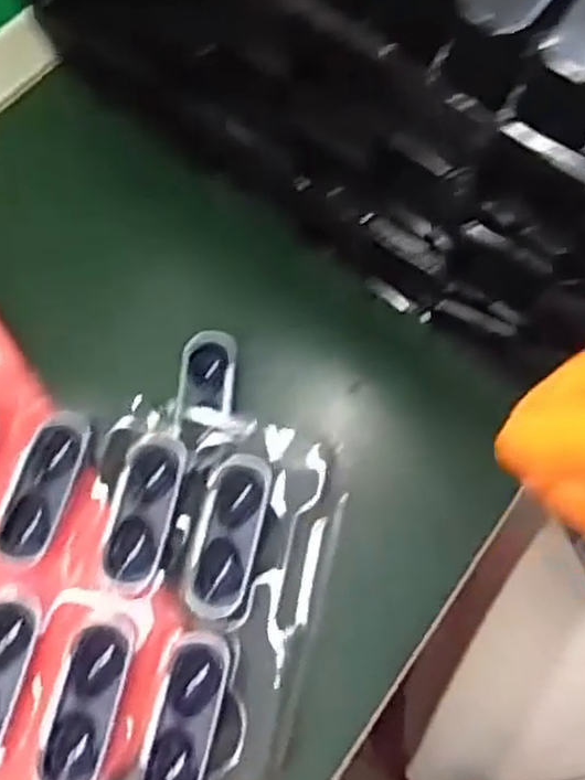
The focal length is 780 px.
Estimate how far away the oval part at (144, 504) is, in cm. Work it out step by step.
Opposite edges: (160, 433), (122, 589)
Physical span: about 6.6 cm
Span in the image = sqrt((160 - 122)^2 + (589 - 433)^2) = 161 px
Distance from the camera = focal length * physical span / span in the image = 780 * 6.6 / 161 = 32.0 cm
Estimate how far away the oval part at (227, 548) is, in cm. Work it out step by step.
Opposite edges: (248, 455), (206, 621)
Physical span: about 7.1 cm
Span in the image = sqrt((248 - 206)^2 + (621 - 455)^2) = 171 px
Distance from the camera = focal length * physical span / span in the image = 780 * 7.1 / 171 = 32.4 cm
